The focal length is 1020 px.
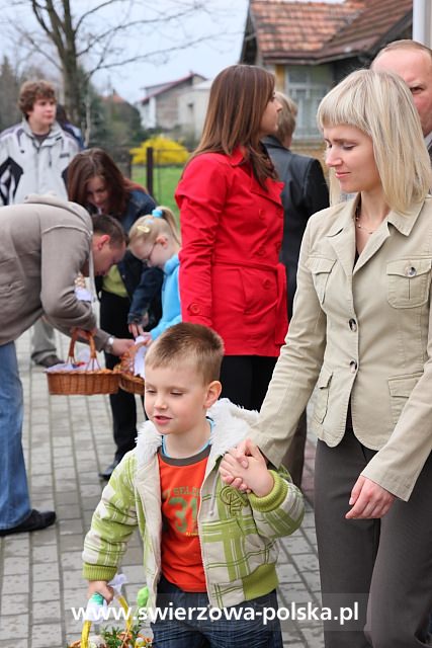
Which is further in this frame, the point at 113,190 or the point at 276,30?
the point at 276,30

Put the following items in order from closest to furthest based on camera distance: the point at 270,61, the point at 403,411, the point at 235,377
1. the point at 403,411
2. the point at 235,377
3. the point at 270,61

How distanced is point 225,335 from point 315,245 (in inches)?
60.2

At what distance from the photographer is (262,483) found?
9.43 ft

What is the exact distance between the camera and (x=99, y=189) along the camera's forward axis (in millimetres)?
5934

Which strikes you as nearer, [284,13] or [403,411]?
[403,411]

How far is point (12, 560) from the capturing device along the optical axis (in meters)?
5.03

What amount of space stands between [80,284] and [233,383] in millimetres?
1129

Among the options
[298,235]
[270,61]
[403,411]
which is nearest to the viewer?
[403,411]

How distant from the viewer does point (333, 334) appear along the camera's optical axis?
113 inches

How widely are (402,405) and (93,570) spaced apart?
110 cm

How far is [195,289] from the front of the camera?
14.2 feet

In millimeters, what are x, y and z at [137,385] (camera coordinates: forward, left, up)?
(5309, 411, -319)

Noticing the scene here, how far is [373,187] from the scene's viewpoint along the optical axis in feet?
9.13

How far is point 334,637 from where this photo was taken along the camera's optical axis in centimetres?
300

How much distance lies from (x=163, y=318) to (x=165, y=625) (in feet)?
7.84

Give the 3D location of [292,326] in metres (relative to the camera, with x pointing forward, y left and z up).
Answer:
(3.07, -0.23, -0.01)

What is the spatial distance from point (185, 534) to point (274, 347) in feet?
5.37

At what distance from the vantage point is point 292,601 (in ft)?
14.5

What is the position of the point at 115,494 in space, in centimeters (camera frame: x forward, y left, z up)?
(312, 31, -52)

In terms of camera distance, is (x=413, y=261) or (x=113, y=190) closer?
(x=413, y=261)

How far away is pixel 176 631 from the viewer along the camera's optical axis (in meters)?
3.09

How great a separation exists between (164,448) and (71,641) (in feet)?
4.57
